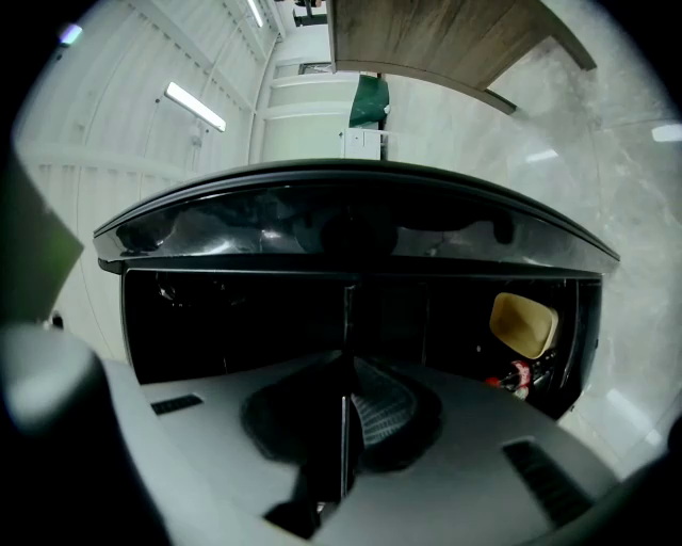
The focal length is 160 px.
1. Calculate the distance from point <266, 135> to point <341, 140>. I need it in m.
about 1.73 m
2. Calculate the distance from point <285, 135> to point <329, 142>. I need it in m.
about 0.94 m
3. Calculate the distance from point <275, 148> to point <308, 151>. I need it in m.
about 0.71 m
